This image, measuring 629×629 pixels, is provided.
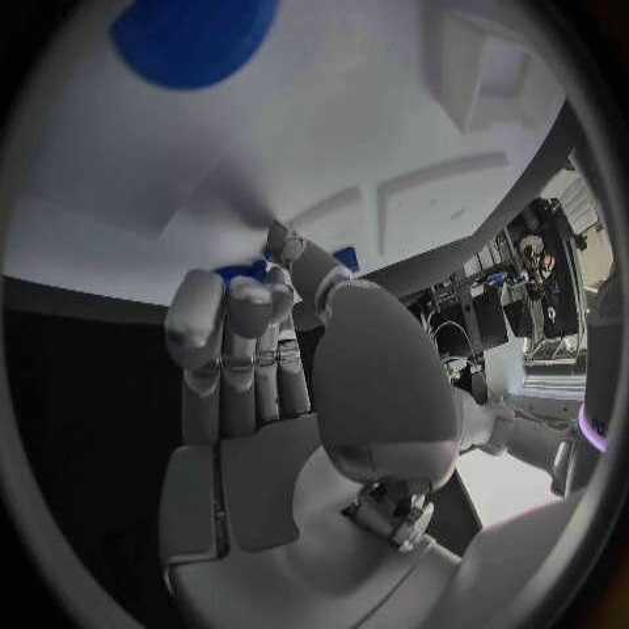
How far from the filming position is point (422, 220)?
13.7 cm

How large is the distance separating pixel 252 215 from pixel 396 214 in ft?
0.353

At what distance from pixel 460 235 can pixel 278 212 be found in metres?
0.250

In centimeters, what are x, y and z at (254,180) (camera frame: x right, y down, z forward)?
(-2.8, -5.6, 7.9)

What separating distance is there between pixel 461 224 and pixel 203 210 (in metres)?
0.255

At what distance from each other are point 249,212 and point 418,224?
0.149m

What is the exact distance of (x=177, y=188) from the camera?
0.063 m

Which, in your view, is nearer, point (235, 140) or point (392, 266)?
point (235, 140)

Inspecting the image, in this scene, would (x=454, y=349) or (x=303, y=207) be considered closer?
(x=303, y=207)

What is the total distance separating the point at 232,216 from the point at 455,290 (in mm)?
1329

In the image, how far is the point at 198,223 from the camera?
90mm

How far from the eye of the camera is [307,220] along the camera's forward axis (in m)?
0.114

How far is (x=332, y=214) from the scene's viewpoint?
10.9 cm

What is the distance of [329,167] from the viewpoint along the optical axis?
0.084 meters

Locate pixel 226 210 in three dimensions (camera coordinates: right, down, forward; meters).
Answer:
(-0.049, -0.049, 0.089)

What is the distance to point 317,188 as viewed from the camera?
96 millimetres

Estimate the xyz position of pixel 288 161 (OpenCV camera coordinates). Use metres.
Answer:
(-0.010, -0.061, 0.075)

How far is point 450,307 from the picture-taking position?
1.040 meters

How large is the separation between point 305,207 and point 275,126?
0.054 meters

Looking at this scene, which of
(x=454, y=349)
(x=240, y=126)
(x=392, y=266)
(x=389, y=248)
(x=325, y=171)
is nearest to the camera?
(x=240, y=126)

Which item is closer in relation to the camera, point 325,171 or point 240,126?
point 240,126

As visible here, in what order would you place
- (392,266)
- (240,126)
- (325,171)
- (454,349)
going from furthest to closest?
(454,349) → (392,266) → (325,171) → (240,126)

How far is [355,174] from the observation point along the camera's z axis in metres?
0.092
